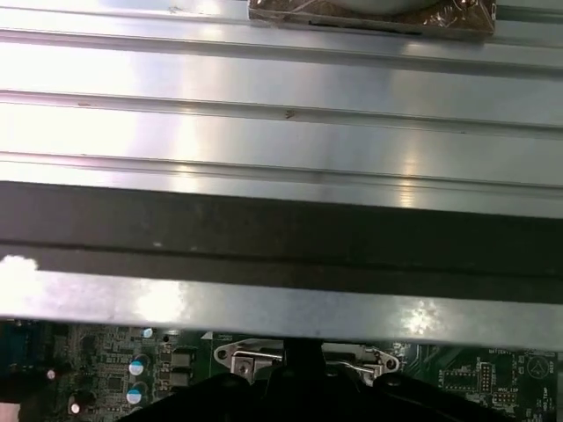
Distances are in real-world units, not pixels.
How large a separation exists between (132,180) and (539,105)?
277 millimetres

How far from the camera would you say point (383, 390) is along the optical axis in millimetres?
104

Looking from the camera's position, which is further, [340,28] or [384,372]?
[340,28]

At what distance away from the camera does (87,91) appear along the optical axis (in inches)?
8.87

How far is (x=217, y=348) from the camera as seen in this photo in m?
0.191

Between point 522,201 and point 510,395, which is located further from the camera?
point 522,201

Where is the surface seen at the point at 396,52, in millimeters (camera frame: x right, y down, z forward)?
(77, -108, 229)

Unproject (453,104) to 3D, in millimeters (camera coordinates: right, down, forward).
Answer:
(116, -74, 232)

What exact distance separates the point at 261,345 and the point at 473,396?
123mm

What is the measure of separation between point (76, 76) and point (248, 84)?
113mm

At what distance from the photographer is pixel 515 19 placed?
23.3cm

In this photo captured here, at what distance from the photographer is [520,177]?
23.5cm

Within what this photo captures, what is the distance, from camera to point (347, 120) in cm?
23.3

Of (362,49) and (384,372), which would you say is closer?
(384,372)

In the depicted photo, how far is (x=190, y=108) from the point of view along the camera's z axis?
0.755ft

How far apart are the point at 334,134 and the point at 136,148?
13.1cm

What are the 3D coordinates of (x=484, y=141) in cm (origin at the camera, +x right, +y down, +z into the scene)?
(13.9, -5.0, 23.5)

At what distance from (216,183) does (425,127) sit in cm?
14.4

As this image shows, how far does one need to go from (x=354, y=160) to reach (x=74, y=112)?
18.8 centimetres

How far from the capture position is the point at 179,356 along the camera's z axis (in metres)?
0.188

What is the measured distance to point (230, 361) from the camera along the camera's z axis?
0.191m
